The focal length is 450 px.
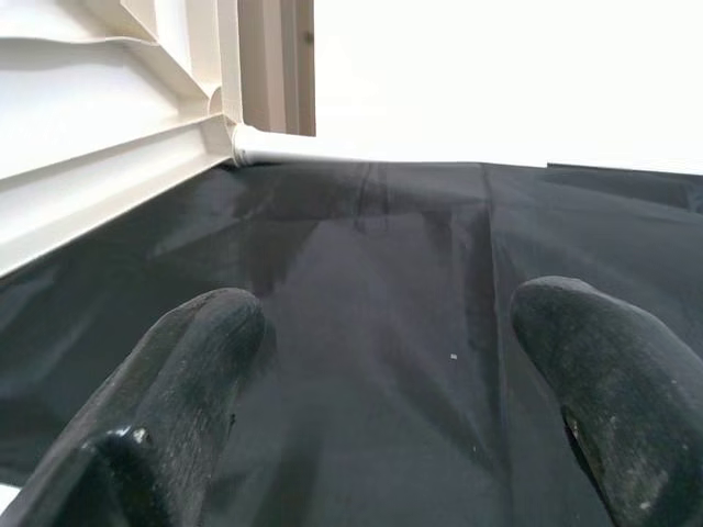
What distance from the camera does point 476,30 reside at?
51.0cm

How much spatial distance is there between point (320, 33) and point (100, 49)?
11.99 inches

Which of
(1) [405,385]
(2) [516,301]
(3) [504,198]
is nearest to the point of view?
(2) [516,301]

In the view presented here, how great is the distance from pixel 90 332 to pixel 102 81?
0.693ft

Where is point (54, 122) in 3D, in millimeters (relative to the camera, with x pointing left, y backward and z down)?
(186, -281, -85)

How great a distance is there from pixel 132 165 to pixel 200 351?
0.335 meters

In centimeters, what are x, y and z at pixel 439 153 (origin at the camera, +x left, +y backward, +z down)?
(-11.2, -55.8, -13.0)

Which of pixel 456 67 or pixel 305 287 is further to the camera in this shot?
pixel 456 67

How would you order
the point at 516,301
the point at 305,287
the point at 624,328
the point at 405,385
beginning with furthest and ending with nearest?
the point at 305,287, the point at 405,385, the point at 516,301, the point at 624,328

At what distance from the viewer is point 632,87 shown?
498mm

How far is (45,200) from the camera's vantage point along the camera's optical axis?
0.278 meters

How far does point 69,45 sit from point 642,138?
0.563 metres

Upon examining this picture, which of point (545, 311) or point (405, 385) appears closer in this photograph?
point (545, 311)

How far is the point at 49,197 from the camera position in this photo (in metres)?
0.280

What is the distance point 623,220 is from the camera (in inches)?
11.30

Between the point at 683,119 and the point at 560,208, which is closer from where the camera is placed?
the point at 560,208

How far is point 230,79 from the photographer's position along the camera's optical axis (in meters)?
0.470

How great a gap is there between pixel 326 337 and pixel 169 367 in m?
0.123

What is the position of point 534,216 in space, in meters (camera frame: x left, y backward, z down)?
(-0.120, -0.290, -0.026)

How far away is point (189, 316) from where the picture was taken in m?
0.078

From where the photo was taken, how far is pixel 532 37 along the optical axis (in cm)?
50.2

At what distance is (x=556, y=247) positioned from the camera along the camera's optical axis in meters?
0.247

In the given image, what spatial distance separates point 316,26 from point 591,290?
21.97 inches
